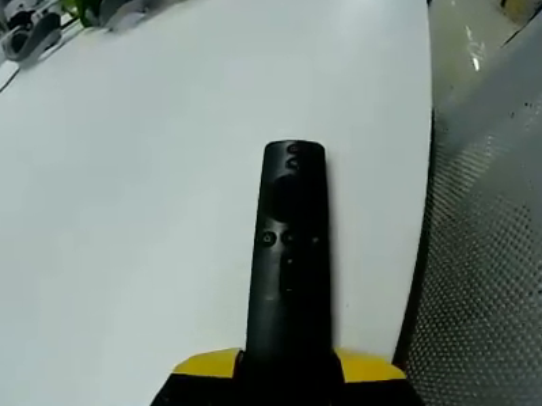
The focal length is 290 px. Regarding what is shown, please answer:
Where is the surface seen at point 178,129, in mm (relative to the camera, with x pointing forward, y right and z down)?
(207, -71, -56)

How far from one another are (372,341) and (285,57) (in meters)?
0.25

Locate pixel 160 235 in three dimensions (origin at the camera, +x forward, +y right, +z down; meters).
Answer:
(0.160, -0.065, 0.019)

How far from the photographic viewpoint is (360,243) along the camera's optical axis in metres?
0.15

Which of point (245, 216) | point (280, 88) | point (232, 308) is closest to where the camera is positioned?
point (232, 308)

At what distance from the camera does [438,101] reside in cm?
21.4

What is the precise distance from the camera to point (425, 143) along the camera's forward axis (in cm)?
18.3

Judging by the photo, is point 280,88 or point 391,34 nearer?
point 280,88

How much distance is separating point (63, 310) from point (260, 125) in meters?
0.18

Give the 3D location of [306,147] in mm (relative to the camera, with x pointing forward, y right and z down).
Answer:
(154, 19, -30)

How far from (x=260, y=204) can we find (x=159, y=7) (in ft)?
1.61

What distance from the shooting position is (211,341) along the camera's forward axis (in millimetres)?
127

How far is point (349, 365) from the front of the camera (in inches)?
3.27

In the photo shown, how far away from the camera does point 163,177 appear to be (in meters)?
0.18

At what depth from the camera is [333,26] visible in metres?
0.29

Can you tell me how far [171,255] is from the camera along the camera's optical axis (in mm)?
153

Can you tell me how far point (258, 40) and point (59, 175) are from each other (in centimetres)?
24.2

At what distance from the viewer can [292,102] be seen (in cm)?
21.4

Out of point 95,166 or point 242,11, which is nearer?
point 95,166

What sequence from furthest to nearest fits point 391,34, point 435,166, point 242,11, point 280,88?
point 242,11
point 391,34
point 280,88
point 435,166

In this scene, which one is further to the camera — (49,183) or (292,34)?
(292,34)

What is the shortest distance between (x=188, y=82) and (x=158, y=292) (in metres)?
0.19

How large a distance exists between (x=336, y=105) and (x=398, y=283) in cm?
14.0
